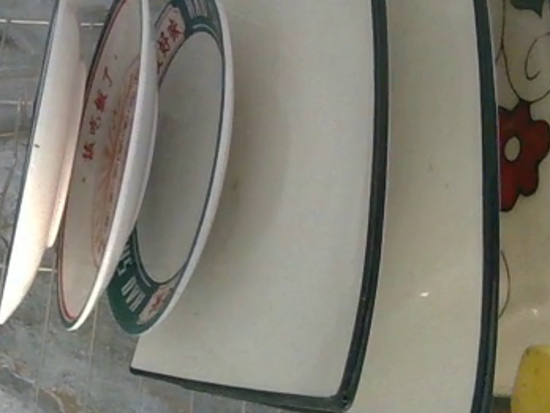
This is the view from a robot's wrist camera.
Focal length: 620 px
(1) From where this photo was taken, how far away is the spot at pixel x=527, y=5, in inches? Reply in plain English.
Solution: The distance from the camera to the spot at pixel x=527, y=5 is 8.6 inches.
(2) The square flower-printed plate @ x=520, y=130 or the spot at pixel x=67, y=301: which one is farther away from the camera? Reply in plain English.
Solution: Between the square flower-printed plate @ x=520, y=130 and the spot at pixel x=67, y=301, the object deeper in the scene is the spot at pixel x=67, y=301.
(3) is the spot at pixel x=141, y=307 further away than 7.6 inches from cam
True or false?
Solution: True
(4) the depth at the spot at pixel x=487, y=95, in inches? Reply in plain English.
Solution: The spot at pixel x=487, y=95 sits 7.6 inches from the camera.
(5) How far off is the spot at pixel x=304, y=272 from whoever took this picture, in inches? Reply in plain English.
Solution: In camera coordinates, the spot at pixel x=304, y=272 has a depth of 8.4 inches.
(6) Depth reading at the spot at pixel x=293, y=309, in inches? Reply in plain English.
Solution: From the viewpoint of this photo, the spot at pixel x=293, y=309 is 8.5 inches away.
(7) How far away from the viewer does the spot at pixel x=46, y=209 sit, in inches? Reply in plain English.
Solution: Relative to the camera, the spot at pixel x=46, y=209 sits at a depth of 9.9 inches.
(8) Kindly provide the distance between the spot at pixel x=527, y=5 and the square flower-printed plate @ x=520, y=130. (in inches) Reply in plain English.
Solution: The distance separating the spot at pixel x=527, y=5 and the square flower-printed plate @ x=520, y=130 is roughly 1.7 inches.
